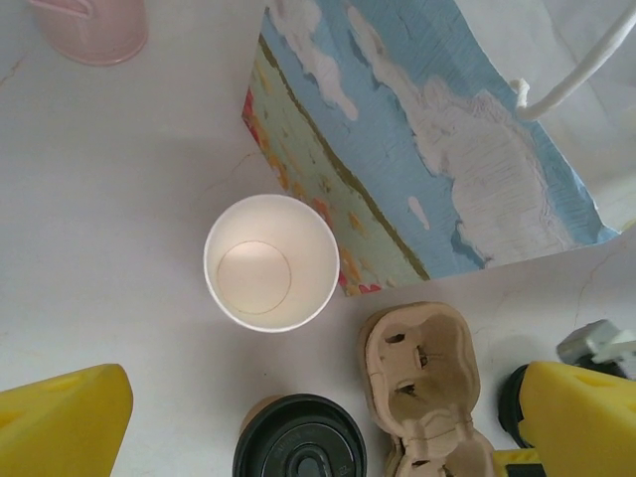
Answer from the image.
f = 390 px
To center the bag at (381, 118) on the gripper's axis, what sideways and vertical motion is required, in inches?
right: 1.2 / up: 1.5
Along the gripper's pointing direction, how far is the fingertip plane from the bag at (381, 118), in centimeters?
14.6
